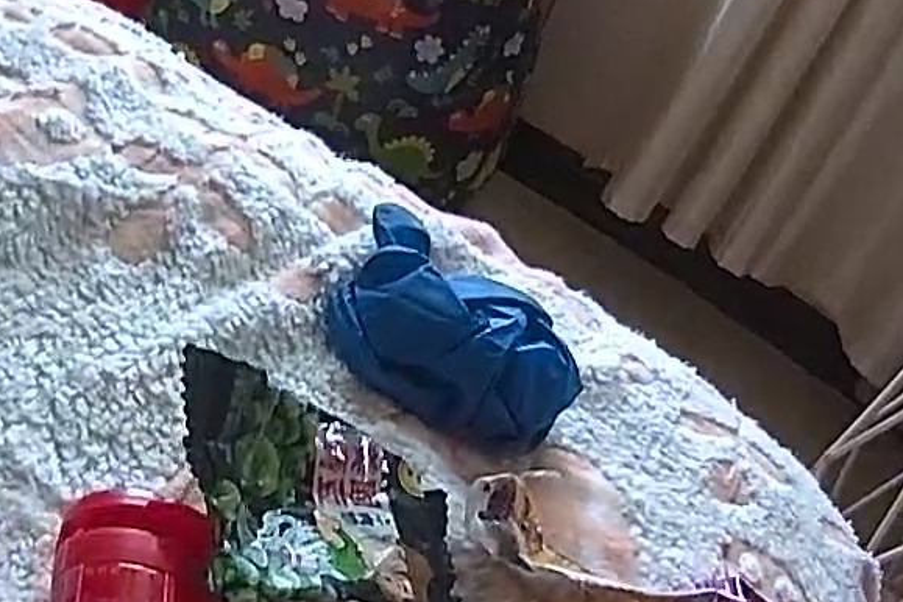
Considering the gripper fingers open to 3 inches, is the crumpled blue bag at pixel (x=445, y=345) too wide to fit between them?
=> no
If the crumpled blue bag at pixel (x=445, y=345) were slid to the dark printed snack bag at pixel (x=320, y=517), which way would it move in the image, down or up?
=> down
